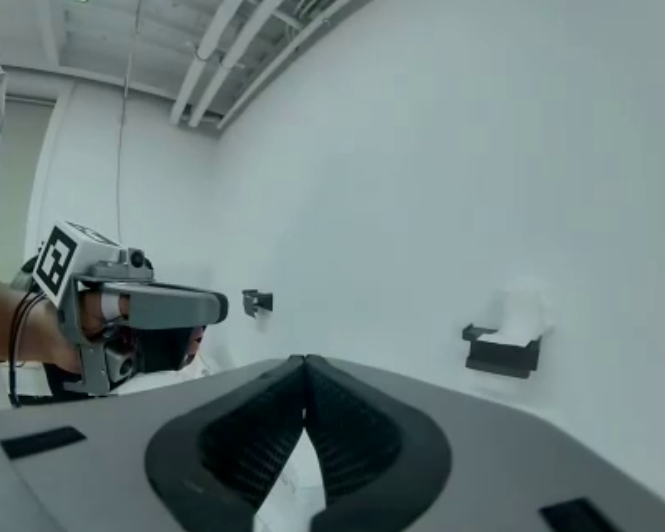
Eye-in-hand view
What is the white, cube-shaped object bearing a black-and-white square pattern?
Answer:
It is a fiducial marker cube attached to a hand-held gripper device.
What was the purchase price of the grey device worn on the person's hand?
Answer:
The price of the device cannot be determined from the photo.
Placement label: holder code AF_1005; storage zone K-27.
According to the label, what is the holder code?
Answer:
AF_1005
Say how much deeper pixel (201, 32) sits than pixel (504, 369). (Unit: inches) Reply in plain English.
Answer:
Depth difference is 26.7 inches.
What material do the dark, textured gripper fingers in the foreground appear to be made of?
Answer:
They appear to be made of a flexible, rubber-like material.
